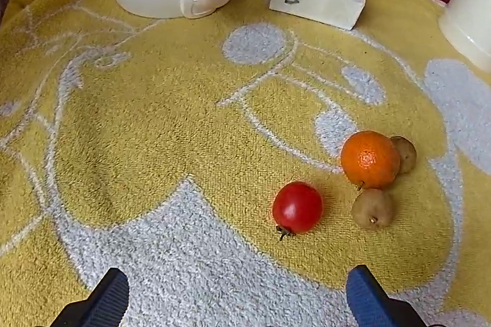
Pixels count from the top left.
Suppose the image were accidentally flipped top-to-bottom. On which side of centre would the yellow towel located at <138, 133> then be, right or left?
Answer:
Left.
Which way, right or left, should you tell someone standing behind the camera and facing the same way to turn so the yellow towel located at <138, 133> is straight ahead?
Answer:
Left.
